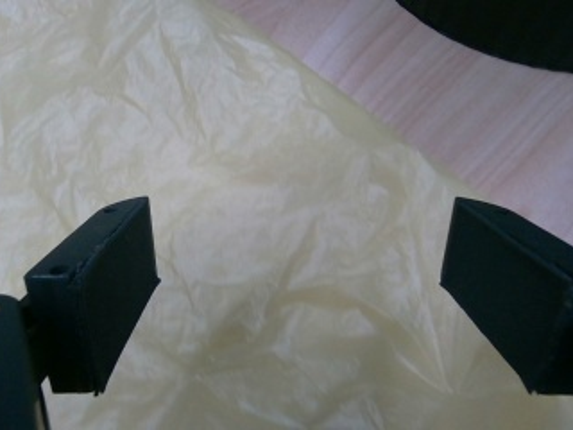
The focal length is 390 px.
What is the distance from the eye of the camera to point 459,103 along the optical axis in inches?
6.36

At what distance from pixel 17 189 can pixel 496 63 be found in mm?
207

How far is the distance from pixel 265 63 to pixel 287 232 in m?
0.08

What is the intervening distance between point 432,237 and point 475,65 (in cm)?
8.3

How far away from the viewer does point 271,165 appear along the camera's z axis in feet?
0.50

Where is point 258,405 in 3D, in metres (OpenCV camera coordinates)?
(-0.009, 0.058, 0.118)

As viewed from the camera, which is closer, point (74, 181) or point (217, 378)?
point (217, 378)

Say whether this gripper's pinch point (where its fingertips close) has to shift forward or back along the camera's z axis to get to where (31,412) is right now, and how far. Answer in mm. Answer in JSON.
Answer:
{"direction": "back", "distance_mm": 71}

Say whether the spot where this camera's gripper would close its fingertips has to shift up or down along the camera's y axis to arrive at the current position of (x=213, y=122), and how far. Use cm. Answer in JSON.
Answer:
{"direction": "up", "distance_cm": 4.7}

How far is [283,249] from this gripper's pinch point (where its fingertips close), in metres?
0.03

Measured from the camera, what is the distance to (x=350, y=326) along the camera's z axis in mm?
127

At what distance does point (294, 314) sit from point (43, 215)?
0.343ft

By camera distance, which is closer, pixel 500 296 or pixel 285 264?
pixel 500 296

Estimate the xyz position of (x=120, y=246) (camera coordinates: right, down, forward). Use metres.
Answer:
(-0.034, 0.006, 0.079)

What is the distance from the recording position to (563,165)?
14.8 centimetres

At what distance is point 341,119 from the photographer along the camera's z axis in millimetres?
161

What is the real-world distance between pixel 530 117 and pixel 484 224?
9.8 cm

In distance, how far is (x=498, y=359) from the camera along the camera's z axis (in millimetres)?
121

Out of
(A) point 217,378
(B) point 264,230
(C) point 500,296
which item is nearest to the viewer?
(C) point 500,296

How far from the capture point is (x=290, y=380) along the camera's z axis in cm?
12.0

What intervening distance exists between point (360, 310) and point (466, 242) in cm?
4.8

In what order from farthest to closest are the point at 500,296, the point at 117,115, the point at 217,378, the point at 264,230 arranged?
the point at 117,115 > the point at 264,230 > the point at 217,378 > the point at 500,296

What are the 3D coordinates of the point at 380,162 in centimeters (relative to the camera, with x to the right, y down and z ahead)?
(3.6, -2.0, 15.2)

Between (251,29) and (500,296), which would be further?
(251,29)

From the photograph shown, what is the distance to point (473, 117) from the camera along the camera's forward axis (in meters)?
0.16

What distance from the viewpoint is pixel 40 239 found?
0.469 feet

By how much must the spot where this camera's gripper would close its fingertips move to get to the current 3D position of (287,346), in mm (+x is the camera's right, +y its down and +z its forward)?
(-4, 35, 11)
